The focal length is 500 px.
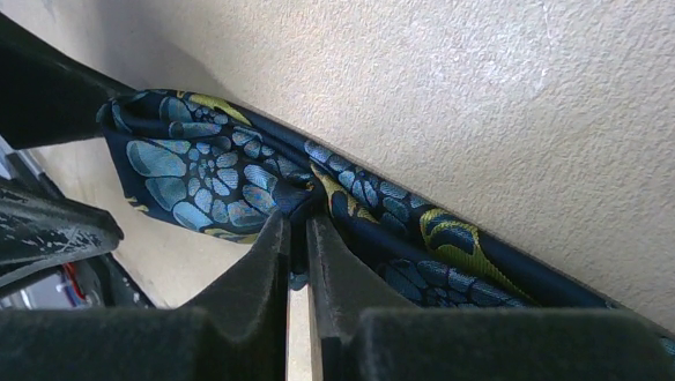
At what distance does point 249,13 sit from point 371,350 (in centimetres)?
12.5

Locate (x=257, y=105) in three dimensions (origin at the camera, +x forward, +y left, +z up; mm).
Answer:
(156, 25, 27)

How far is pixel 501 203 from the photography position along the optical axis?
109mm

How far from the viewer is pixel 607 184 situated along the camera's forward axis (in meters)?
0.092

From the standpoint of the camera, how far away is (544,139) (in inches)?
3.79

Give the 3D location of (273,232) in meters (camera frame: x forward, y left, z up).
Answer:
(0.121, 0.016, -0.010)

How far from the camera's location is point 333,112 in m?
0.134

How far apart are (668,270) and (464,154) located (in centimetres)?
4.2

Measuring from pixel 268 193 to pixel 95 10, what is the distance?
13.7 cm

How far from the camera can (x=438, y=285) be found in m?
0.116

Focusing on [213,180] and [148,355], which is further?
[213,180]

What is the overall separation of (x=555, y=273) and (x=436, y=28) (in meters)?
0.055

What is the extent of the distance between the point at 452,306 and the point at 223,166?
3.09 inches

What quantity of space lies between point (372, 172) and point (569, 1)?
6.3 cm

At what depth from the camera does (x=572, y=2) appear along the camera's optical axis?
8.3 centimetres

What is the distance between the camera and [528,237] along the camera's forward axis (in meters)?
0.108

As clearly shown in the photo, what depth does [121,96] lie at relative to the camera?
182mm

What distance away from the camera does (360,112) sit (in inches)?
4.99

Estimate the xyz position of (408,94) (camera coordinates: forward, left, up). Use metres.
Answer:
(0.114, -0.016, 0.022)

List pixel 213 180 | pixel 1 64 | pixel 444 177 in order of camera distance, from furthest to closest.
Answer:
pixel 1 64, pixel 213 180, pixel 444 177

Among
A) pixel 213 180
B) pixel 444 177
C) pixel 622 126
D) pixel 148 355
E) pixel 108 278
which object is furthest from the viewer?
pixel 108 278

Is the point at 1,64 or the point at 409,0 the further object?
the point at 1,64

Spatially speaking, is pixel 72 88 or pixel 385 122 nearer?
pixel 385 122
